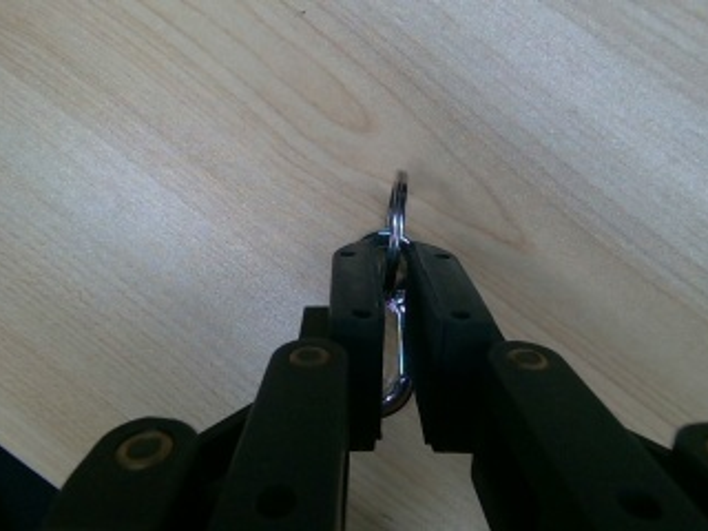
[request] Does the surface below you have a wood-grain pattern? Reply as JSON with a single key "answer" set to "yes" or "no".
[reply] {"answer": "yes"}
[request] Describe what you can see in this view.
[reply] My black gripper reaches in from the bottom, with its two fingers close together around a shiny silver metal clip with a ring. Beneath it is a pale surface with a wood-grain pattern, and the rest of that surface looks clear. A small dark area shows in the bottom-left corner.
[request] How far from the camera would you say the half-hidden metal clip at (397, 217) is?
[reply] 4.7 inches.
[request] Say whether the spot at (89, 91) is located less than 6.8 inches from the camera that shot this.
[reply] Yes.
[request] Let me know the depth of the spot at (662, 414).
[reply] 4.8 inches.
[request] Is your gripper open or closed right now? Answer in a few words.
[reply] Nearly closed, around an object.
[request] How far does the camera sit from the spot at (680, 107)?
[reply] 4.5 inches.
